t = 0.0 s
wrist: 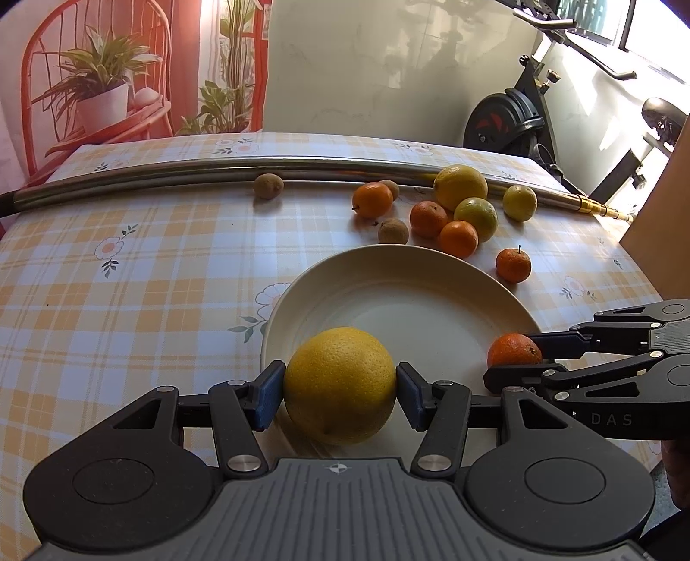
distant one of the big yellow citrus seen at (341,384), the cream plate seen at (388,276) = cream plate
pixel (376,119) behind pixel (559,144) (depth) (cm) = 30.5
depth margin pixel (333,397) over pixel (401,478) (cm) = 6.6
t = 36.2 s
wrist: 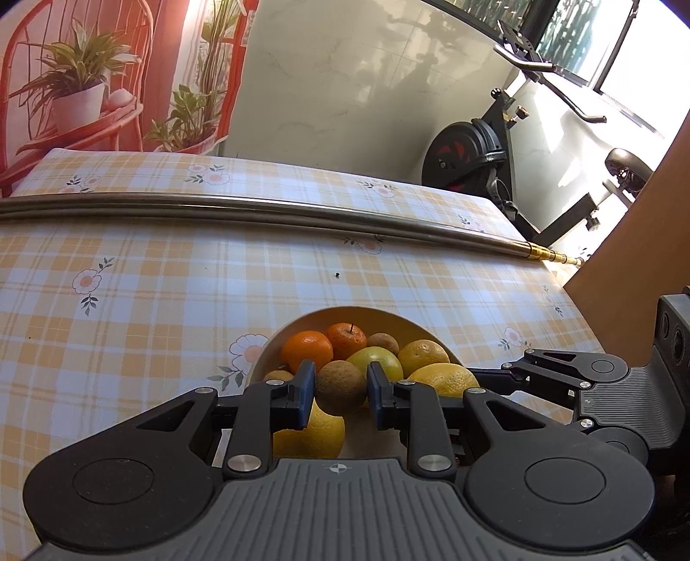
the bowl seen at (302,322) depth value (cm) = 25.6
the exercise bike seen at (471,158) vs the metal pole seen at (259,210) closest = metal pole
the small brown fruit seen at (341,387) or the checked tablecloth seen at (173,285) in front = small brown fruit
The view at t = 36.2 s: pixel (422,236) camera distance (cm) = 42.9
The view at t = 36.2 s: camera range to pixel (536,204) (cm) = 118.5
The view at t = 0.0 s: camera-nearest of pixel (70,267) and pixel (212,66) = pixel (70,267)
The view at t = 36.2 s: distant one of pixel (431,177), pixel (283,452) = pixel (431,177)
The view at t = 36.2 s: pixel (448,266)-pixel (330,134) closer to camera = pixel (448,266)
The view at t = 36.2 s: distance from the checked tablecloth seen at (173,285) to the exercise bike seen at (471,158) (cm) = 127.1
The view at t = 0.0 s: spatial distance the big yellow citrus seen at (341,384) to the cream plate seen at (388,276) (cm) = 13.7
